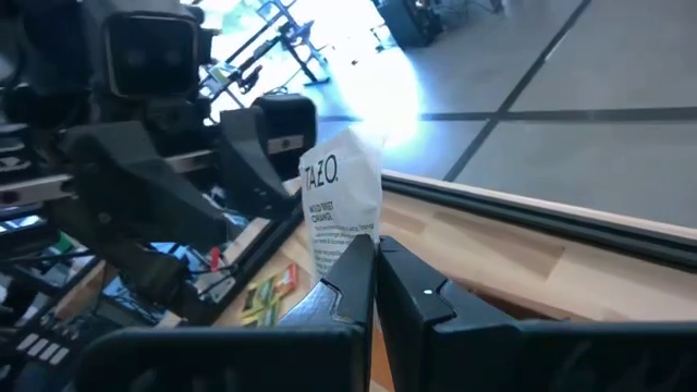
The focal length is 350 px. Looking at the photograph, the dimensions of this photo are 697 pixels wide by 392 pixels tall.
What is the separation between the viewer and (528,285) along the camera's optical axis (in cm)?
34.2

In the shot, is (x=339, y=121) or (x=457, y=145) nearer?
(x=457, y=145)

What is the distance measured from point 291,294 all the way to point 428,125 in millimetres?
1957

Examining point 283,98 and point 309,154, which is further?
point 283,98

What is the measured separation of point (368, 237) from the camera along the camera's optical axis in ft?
0.33

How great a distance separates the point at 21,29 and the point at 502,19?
316.3cm

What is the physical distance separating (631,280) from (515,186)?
4.404 feet

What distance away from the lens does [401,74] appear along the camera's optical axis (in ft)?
10.48

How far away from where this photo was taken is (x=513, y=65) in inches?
86.69

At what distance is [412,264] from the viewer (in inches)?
3.29

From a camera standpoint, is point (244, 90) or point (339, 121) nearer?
point (339, 121)

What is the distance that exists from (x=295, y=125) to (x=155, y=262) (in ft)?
1.47

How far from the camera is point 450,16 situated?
3.21 m

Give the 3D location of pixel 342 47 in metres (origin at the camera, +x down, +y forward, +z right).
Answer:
(-1.792, 4.349, -0.044)

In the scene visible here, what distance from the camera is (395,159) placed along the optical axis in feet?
7.40

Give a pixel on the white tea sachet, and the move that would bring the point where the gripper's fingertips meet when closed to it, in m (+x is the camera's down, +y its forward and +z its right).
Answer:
(343, 207), offset (-0.014, 0.001, -0.011)

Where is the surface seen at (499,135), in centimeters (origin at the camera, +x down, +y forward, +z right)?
(-29.9, 183.3, 79.5)

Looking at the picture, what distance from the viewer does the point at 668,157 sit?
1.23m
